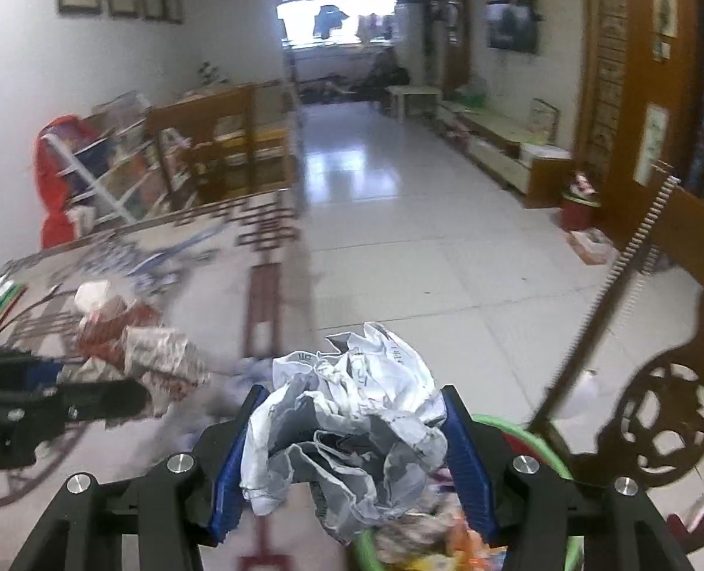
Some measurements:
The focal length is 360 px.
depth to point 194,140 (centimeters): 112
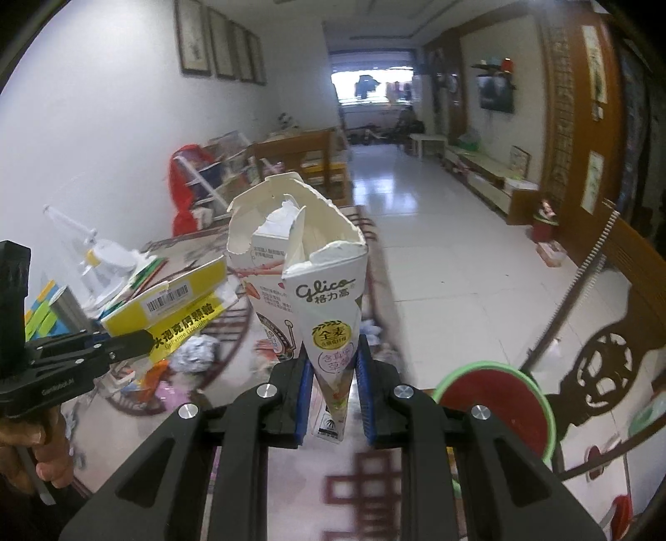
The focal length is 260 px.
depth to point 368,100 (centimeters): 417
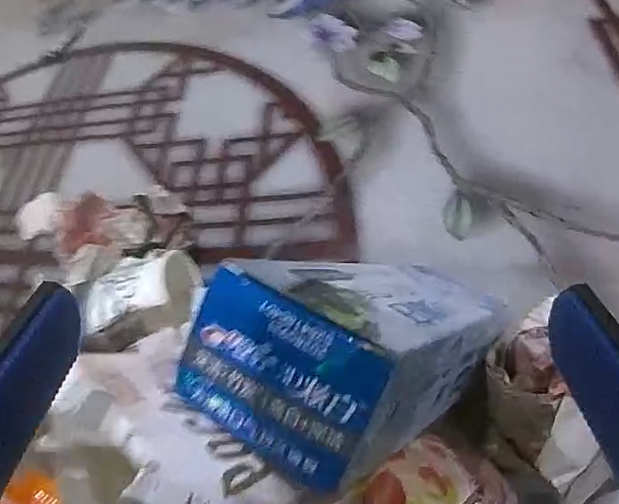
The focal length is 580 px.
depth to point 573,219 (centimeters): 28
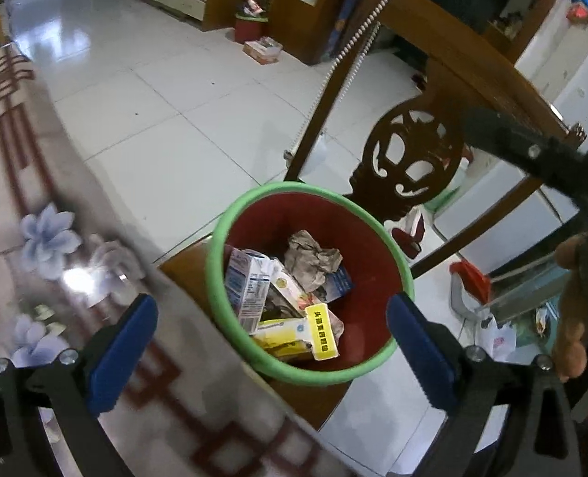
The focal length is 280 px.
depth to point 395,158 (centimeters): 52
